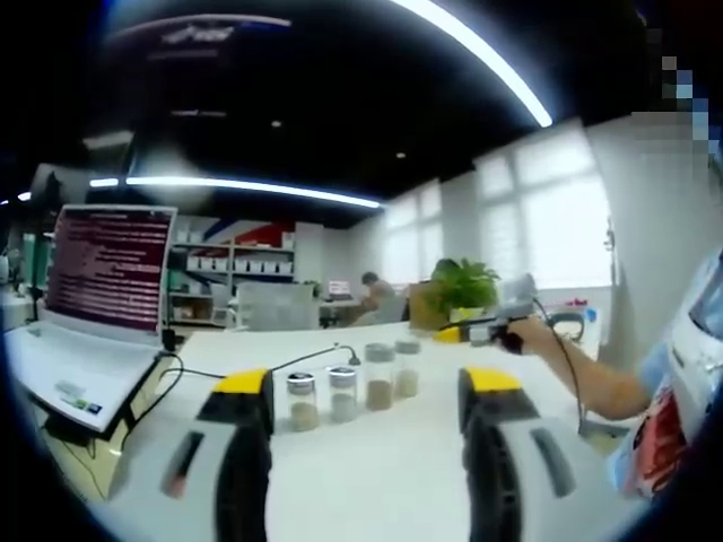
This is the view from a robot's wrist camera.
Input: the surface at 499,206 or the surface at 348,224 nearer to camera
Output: the surface at 499,206
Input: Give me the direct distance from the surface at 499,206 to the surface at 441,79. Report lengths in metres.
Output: 1.64 meters
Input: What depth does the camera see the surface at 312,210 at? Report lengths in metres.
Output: 5.43 meters
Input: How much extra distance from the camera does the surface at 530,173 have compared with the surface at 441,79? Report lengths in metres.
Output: 0.45 meters
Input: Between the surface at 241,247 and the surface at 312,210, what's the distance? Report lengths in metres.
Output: 1.90 meters
